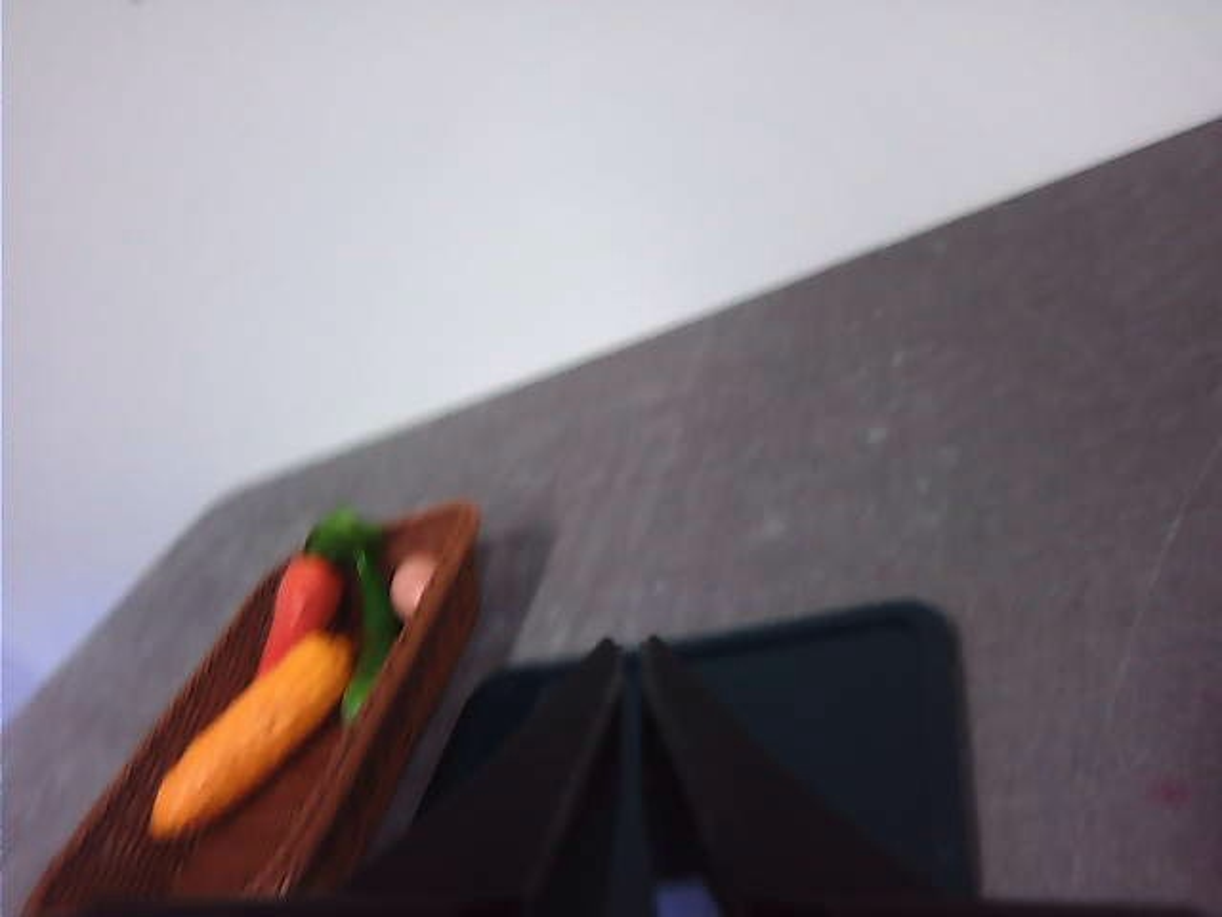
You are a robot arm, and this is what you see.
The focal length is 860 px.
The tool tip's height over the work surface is 218 mm.
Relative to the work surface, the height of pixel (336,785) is 59 mm.
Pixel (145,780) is 48 mm above the work surface.
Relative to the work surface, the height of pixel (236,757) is 45 mm.
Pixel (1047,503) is 0 mm above the work surface.
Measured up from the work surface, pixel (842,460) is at 0 mm.
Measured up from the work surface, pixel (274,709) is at 49 mm.
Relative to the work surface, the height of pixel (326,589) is 64 mm.
